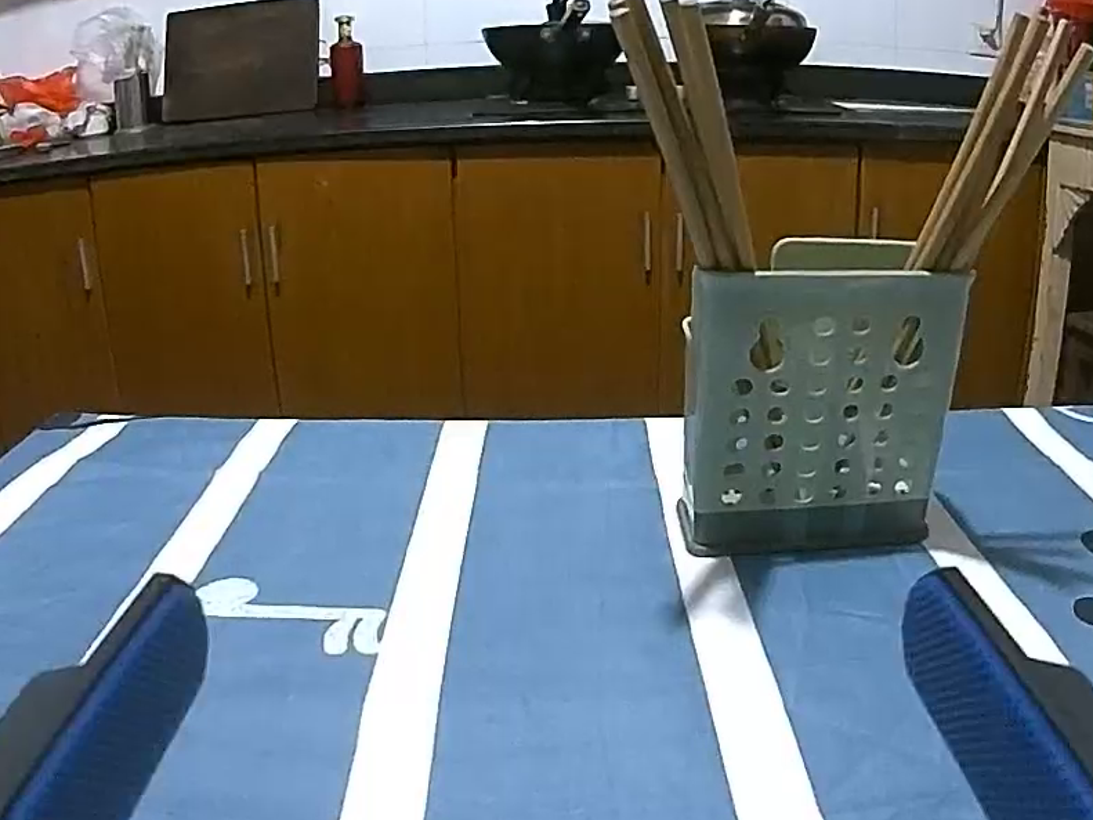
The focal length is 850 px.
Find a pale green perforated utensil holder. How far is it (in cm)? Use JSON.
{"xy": [818, 403], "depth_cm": 38.5}
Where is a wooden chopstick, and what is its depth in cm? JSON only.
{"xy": [687, 29], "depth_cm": 29.5}
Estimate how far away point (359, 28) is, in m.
1.989
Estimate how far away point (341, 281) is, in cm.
159.9
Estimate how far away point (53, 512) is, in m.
0.436
